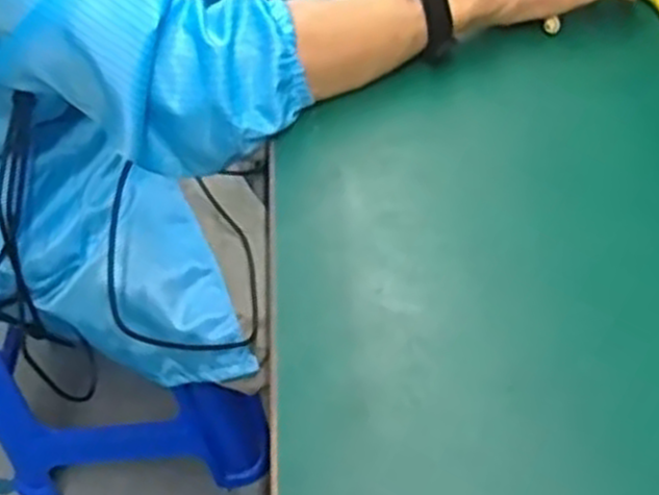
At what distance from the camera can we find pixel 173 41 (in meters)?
0.55

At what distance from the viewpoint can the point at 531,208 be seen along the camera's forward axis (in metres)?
0.53

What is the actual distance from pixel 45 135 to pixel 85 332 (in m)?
0.20

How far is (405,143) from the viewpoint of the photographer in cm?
57.3

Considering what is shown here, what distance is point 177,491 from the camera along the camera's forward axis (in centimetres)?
128.0

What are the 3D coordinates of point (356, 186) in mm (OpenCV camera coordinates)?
(19, -40, 540)

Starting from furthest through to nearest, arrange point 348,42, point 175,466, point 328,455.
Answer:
point 175,466
point 348,42
point 328,455

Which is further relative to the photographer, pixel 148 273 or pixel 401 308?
pixel 148 273

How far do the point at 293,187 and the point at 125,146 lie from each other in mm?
126

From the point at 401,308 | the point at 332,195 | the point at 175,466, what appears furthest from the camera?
the point at 175,466

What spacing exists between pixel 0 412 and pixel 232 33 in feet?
2.56

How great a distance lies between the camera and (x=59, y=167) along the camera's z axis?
827 mm

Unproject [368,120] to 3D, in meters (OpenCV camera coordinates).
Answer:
(0.029, -0.090, 0.592)

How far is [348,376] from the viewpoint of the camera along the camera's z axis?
44.4 centimetres

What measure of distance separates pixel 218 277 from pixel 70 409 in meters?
0.61

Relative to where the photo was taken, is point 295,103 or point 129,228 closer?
point 295,103

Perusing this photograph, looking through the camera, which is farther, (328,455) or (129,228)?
(129,228)

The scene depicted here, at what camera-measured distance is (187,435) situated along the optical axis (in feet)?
3.75

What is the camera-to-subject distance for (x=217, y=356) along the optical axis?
818 mm

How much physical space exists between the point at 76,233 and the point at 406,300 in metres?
0.45

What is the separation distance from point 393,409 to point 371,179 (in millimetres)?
173

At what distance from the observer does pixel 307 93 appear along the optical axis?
0.59m

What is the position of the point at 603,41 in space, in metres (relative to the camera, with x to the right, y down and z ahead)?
(0.216, -0.161, 0.638)
